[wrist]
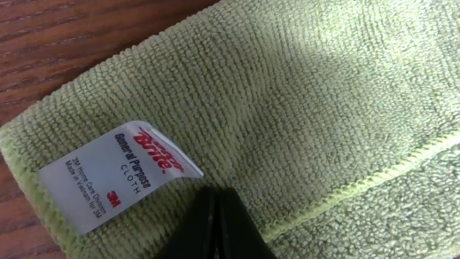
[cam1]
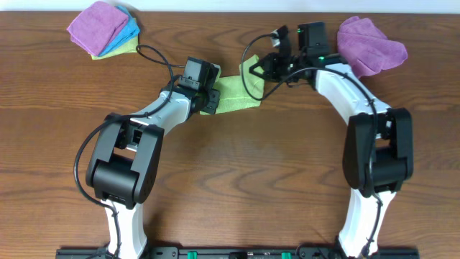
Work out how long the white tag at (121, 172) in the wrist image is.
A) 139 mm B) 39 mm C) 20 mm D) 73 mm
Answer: B)
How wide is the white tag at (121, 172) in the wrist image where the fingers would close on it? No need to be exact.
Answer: 23 mm.
